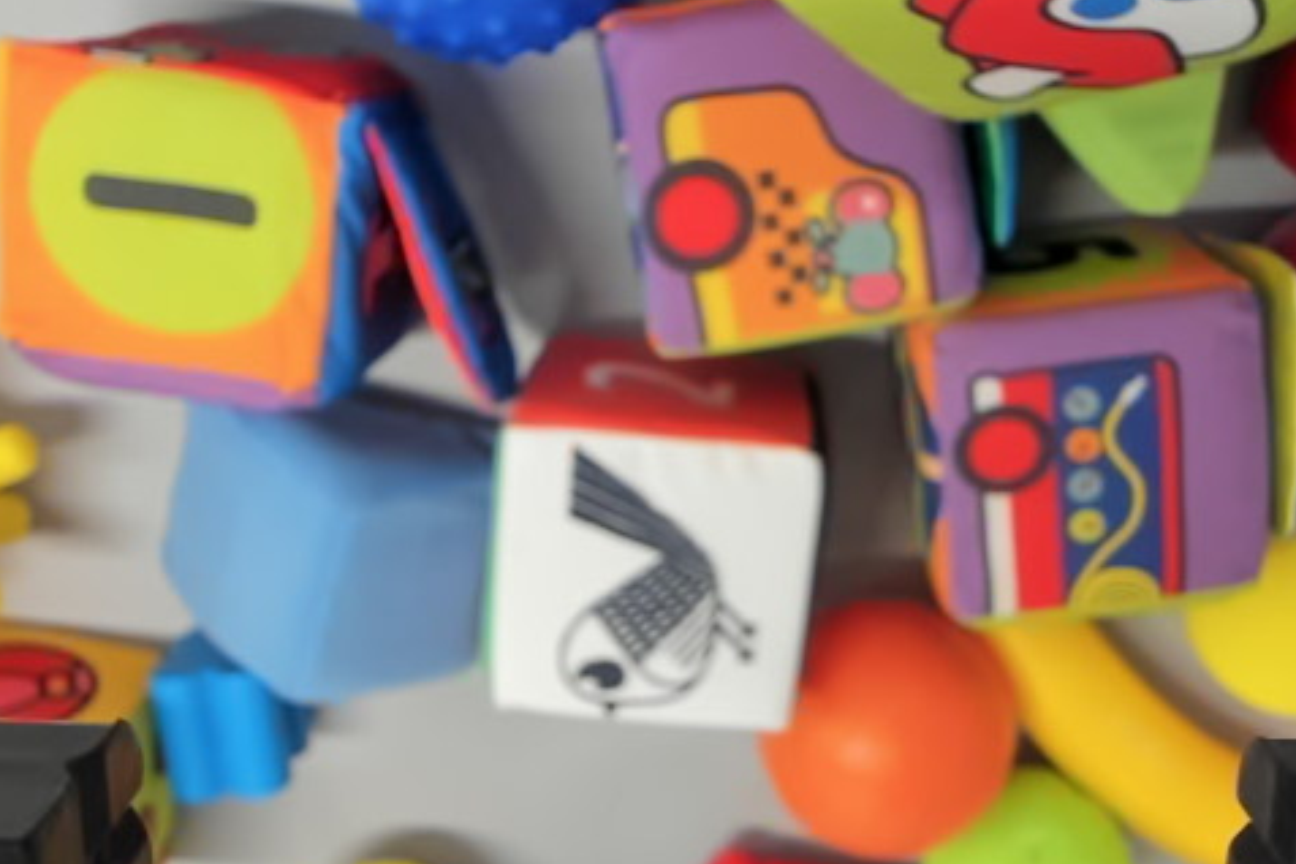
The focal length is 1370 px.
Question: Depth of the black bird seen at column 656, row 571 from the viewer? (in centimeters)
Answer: 34.1

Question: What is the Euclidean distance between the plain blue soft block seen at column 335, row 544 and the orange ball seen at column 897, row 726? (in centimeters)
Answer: 15.9

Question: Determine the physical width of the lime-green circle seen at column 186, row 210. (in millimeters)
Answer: 64

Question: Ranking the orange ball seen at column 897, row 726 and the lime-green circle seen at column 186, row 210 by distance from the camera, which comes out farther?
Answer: orange ball

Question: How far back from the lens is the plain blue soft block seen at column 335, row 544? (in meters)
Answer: 0.371

